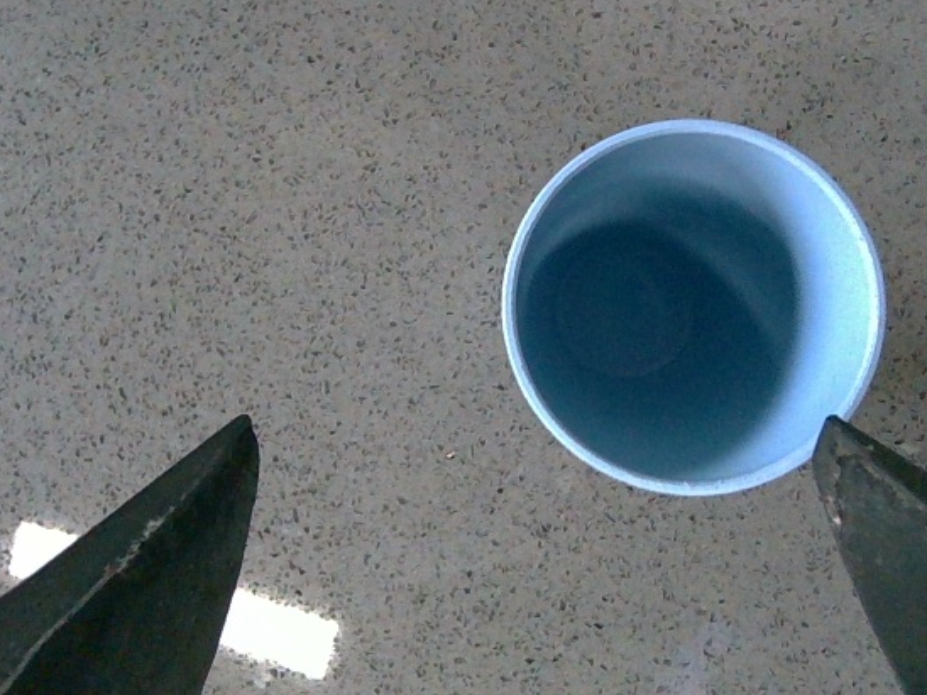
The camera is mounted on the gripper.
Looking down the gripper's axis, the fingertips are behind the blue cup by 127 millimeters.
